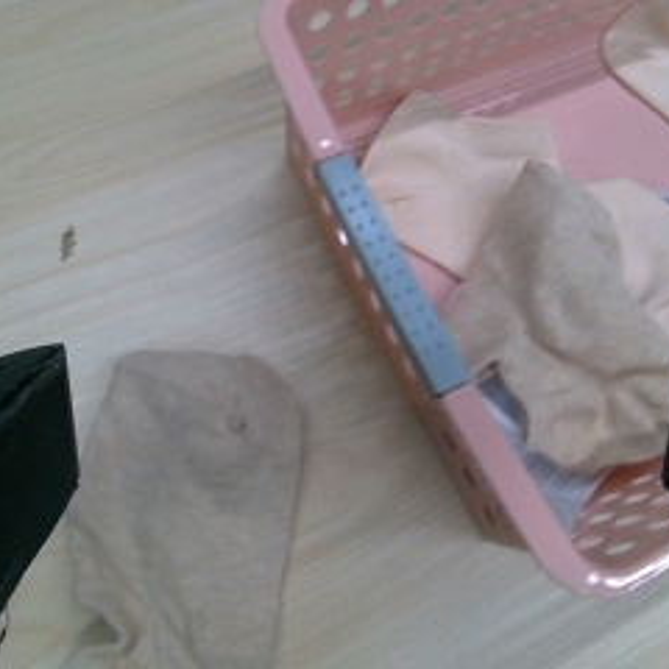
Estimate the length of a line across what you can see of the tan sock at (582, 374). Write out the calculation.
True size ≈ 10.8 cm
Opposite edges: (500, 216), (627, 461)
Apparent size = √((627 - 500)² + (461 - 216)²) = 276 px
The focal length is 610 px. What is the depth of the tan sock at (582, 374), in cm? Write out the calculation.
Distance = focal length × true size / apparent size = 610 × 10.8 / 276 = 23.9 cm
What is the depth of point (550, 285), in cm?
22.8
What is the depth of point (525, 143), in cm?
28.1
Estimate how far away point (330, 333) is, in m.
0.258
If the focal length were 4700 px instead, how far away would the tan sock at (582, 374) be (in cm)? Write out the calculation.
Distance = focal length × true size / apparent size = 4700 × 10.8 / 276 = 183.9 cm
